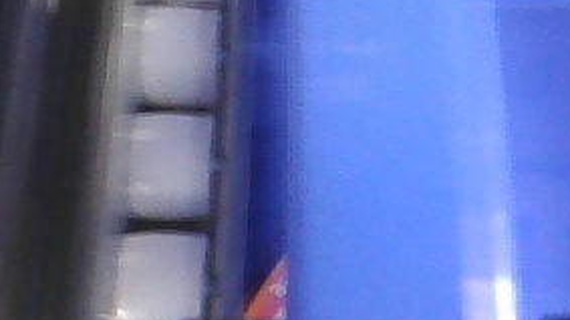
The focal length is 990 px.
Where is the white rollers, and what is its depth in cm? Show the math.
Location: (168, 59)
Edges: (135, 56), (218, 56)
Span in pixels = 218 - 135 = 83 px
True span ≈ 2.6 cm
Depth = focal length * true span / span in pixels = 990 * 2.6 / 83 = 31.0 cm
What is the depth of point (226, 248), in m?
0.282
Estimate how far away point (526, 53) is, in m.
0.307
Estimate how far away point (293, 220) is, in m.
0.097
